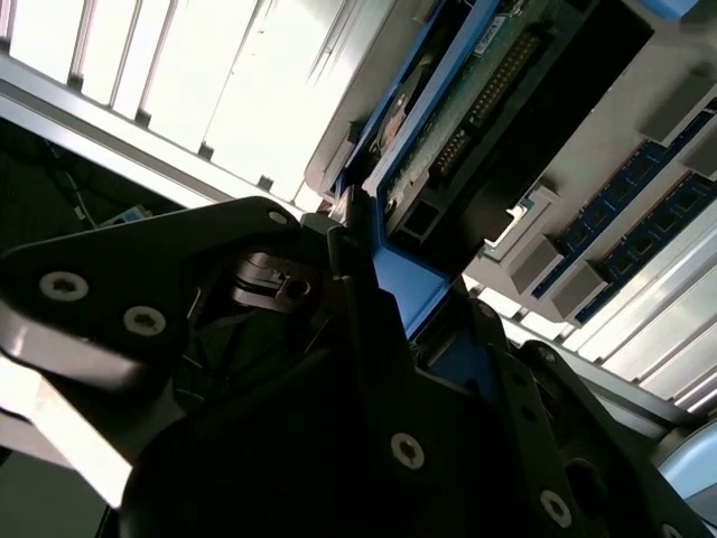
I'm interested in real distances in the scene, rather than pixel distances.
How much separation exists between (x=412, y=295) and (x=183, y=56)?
203 mm

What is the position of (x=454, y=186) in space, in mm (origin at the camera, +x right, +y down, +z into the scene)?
(25, -21, 116)

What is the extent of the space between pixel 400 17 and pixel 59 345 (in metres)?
0.227

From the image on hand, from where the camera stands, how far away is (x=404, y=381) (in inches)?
3.03

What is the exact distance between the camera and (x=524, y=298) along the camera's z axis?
27.7 cm

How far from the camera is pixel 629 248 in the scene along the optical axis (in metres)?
0.271

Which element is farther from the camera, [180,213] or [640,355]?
[640,355]

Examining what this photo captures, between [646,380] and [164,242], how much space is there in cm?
38.5

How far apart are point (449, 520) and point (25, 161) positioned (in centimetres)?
140.1

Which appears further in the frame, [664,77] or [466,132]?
[664,77]

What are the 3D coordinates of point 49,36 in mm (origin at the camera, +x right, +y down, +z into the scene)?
(-167, -125, 239)

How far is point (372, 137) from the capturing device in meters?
0.222

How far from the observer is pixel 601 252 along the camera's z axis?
0.931 ft

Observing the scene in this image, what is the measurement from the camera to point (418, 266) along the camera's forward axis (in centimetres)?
12.1

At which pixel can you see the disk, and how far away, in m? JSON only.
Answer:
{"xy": [487, 95], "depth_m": 0.109}

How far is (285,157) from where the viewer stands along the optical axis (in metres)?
0.268

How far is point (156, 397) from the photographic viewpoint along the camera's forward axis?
0.223ft

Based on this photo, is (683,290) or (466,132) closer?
(466,132)
